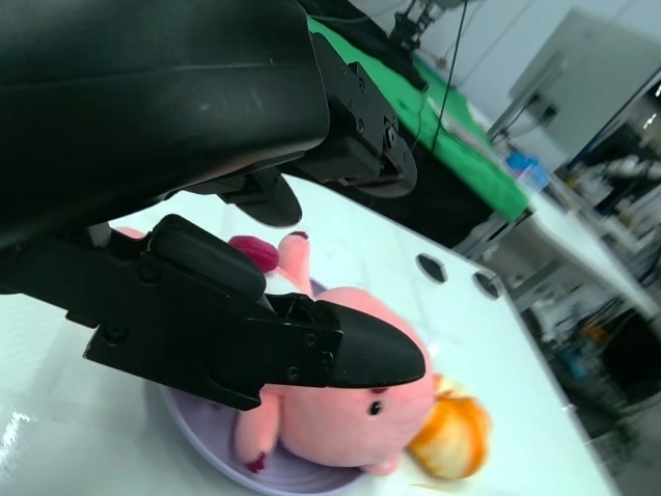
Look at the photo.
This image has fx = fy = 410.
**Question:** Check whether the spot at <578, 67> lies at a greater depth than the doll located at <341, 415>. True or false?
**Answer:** true

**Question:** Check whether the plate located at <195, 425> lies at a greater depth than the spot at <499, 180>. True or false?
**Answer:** false

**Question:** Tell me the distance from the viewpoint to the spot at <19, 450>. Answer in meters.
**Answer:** 0.207m

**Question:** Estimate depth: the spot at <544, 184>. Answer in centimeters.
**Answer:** 138.8cm

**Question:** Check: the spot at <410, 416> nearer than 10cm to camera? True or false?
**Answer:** false

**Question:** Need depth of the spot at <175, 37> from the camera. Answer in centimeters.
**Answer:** 6.1cm

